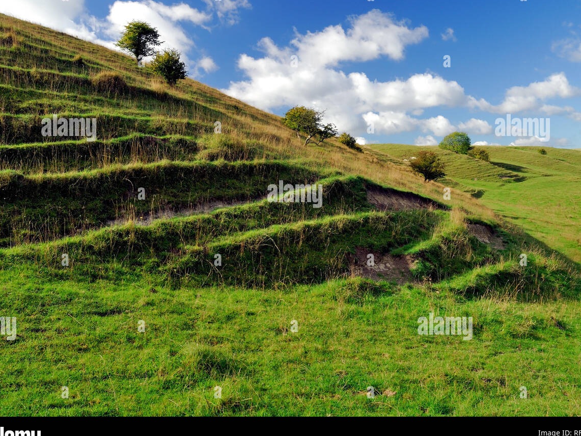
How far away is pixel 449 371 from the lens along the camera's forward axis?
23.0 ft

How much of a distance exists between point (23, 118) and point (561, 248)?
2946 cm

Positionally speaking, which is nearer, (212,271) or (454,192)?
(212,271)

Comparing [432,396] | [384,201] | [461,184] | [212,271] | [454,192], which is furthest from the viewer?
[461,184]

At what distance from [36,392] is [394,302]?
346 inches

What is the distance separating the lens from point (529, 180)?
57.5 m

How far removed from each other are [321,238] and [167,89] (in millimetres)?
21640

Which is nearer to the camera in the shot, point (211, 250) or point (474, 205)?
point (211, 250)

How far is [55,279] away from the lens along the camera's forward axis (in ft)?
28.8

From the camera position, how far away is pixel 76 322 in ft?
23.8

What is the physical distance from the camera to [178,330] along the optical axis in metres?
7.62

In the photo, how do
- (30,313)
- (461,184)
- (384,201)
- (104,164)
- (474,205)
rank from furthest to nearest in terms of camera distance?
(461,184) > (474,205) > (384,201) > (104,164) > (30,313)

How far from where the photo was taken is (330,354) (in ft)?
24.4

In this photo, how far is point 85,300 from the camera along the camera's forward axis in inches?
318

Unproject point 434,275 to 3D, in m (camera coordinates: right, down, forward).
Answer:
(5.46, 2.19, 12.58)

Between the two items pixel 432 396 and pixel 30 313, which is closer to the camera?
pixel 432 396

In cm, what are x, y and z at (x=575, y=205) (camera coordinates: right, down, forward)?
(3061, -140, 3537)

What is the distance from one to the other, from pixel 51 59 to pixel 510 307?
29.2 meters

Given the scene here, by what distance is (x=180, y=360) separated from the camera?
645cm

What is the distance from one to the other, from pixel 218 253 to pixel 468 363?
760 cm

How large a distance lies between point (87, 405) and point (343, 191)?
13582 mm

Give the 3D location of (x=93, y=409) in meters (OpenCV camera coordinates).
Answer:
(-2.94, 2.87, 5.02)

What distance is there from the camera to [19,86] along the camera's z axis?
57.2 ft
